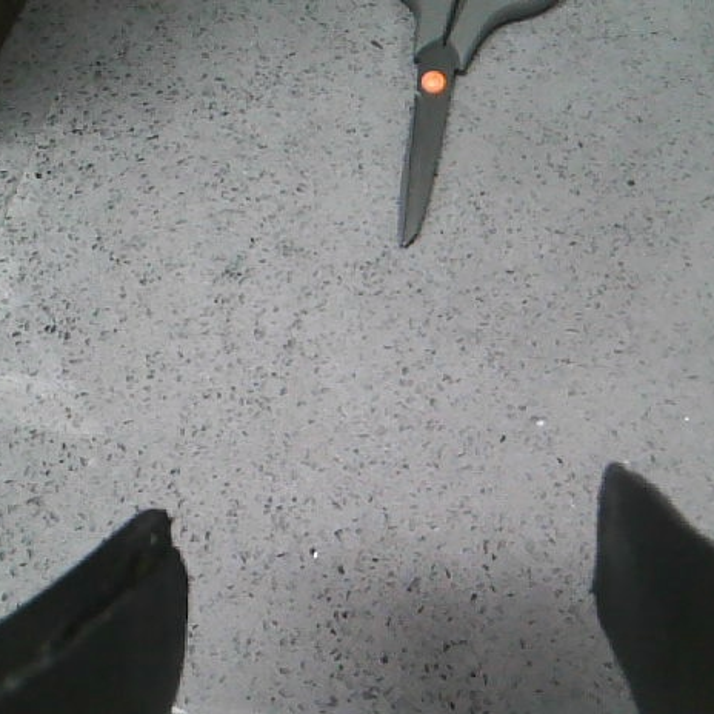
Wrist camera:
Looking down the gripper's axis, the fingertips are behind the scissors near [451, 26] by 26.9 centimetres.
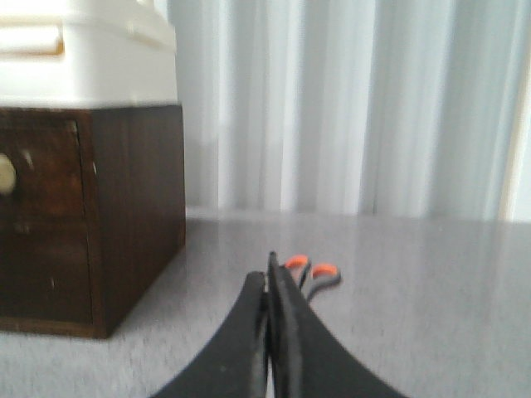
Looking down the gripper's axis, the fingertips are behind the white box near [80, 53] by 25.2 centimetres.
